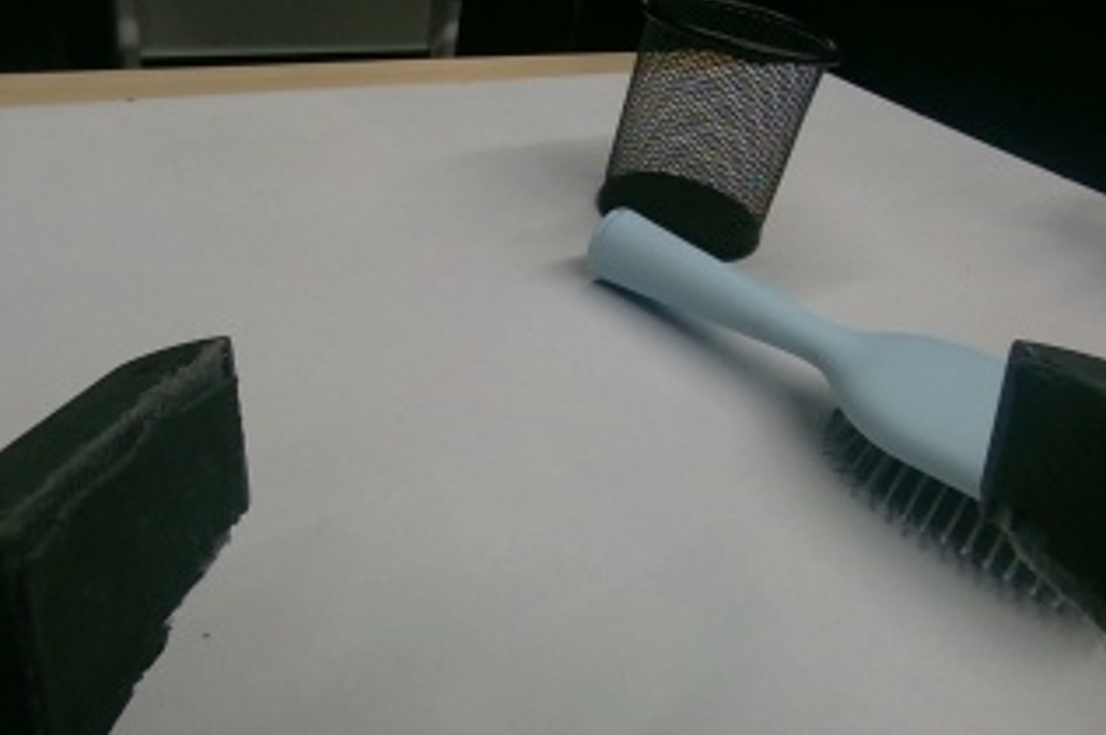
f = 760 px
> Test: the brush handle located at (645, 260) width greater than 1 cm? Answer yes or no.
Yes
> Please, the length of the brush handle located at (645, 260), in cm? Tell me briefly.
I'd guess 10.3 cm.
